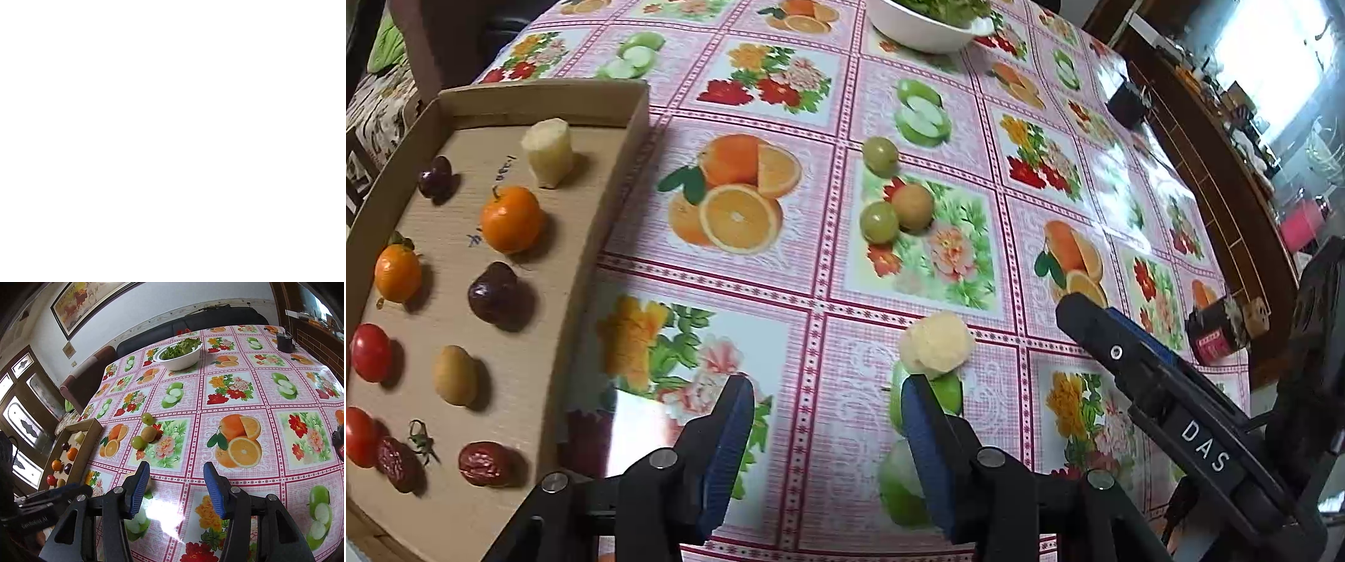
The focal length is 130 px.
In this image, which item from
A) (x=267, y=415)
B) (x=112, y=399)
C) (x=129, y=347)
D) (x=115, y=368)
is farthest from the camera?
(x=129, y=347)

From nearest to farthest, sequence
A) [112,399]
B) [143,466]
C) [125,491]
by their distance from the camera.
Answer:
[125,491], [143,466], [112,399]

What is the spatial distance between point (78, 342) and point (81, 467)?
7.900ft

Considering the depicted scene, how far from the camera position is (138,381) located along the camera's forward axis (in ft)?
1.316

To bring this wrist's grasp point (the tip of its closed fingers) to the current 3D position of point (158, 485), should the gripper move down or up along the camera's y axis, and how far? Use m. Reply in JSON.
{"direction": "down", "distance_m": 0.040}

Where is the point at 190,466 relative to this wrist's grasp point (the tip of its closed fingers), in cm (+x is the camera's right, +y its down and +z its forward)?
(1.9, 1.3, 4.4)

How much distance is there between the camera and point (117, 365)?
20.38 inches

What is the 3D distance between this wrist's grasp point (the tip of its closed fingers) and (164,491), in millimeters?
57

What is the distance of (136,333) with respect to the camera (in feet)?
4.468

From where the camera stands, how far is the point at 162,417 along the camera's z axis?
254 mm

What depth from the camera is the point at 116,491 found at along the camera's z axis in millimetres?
74

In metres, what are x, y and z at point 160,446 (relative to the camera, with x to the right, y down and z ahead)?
(-0.026, 0.026, 0.214)

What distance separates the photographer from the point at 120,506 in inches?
2.56

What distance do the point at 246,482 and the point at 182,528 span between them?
92 mm

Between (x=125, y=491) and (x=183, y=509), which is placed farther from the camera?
(x=183, y=509)

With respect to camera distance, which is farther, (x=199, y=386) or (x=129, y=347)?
(x=129, y=347)

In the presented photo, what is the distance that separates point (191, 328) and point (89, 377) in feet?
4.044

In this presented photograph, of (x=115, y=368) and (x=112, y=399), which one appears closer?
(x=112, y=399)

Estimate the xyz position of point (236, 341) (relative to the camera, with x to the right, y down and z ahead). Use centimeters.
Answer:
(20.9, -30.3, 34.3)

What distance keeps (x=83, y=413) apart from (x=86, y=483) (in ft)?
1.150

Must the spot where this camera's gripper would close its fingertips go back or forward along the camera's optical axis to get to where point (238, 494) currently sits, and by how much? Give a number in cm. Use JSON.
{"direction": "back", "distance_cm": 5.9}

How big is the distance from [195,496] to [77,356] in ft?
8.943

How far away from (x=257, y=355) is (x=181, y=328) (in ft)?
3.793

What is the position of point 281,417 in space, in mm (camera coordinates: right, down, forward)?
(167, -20, 158)

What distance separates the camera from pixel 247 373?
246 millimetres

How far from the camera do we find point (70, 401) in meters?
1.100

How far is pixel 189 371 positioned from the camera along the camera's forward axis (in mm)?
327
